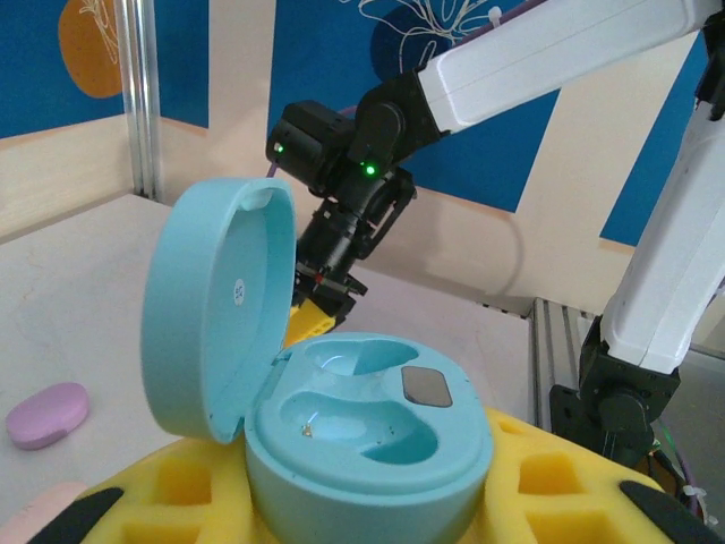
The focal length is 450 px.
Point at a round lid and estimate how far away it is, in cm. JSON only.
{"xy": [202, 308], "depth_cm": 6.0}
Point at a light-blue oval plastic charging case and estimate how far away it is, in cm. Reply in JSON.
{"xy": [366, 430], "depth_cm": 7.9}
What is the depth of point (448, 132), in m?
0.34
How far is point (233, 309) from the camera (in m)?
0.09
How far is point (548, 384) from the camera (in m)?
0.54
